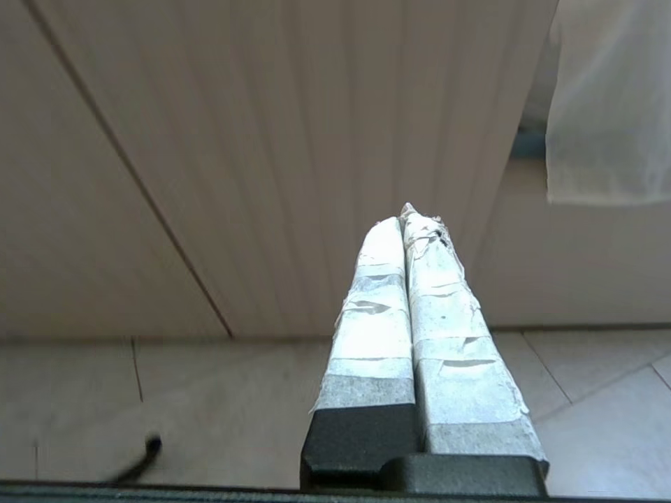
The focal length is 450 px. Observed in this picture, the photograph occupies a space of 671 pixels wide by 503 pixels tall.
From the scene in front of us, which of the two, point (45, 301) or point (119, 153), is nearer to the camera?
point (119, 153)

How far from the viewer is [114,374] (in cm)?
90.1

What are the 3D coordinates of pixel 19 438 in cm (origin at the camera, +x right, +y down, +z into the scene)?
(-57.3, 33.9, 84.6)

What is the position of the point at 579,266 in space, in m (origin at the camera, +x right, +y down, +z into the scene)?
(0.377, 0.023, 0.669)

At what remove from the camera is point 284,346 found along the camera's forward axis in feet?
2.966

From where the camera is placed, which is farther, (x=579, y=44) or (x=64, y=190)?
(x=64, y=190)

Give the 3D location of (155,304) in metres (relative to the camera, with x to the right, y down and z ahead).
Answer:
(-0.302, 0.089, 0.776)

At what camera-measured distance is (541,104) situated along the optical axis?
0.509 metres

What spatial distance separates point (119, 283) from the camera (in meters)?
0.722

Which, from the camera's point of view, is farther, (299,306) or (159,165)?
(299,306)

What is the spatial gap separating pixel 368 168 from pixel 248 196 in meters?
0.149

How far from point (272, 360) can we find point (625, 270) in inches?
25.31

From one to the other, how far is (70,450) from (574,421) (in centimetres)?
89.9

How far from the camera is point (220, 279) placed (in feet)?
2.309

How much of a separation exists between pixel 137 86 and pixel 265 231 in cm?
23.4

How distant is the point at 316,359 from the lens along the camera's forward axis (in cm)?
88.2

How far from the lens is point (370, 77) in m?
0.409

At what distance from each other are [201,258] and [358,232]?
0.232 m

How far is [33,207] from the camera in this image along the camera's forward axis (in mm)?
576

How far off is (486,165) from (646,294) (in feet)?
1.553

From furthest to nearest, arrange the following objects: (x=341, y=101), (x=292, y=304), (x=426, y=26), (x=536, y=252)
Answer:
(x=292, y=304)
(x=536, y=252)
(x=341, y=101)
(x=426, y=26)

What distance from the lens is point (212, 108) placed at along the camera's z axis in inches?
17.45

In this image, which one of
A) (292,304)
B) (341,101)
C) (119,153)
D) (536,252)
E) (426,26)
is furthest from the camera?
(292,304)
